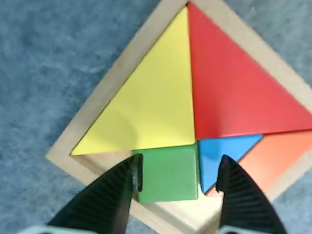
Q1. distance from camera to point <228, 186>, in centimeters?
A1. 9.7

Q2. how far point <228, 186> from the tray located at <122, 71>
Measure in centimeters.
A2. 7.3

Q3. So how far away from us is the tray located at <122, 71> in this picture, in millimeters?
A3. 118

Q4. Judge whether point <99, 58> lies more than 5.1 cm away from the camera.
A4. Yes.

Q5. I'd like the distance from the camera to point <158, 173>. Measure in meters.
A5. 0.135

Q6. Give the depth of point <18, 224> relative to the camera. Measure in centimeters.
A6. 15.8

